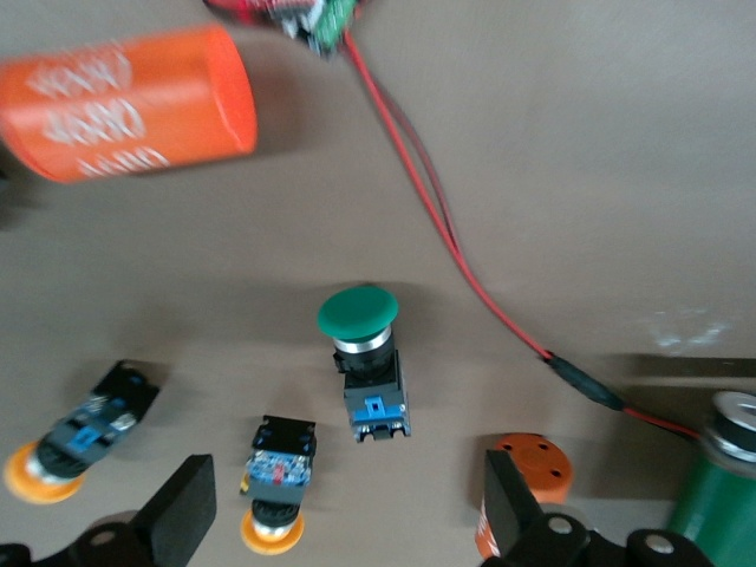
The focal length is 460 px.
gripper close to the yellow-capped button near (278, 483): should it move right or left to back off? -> right
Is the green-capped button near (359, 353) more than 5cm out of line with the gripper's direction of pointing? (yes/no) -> No.
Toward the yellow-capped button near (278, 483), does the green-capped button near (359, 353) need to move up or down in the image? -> down
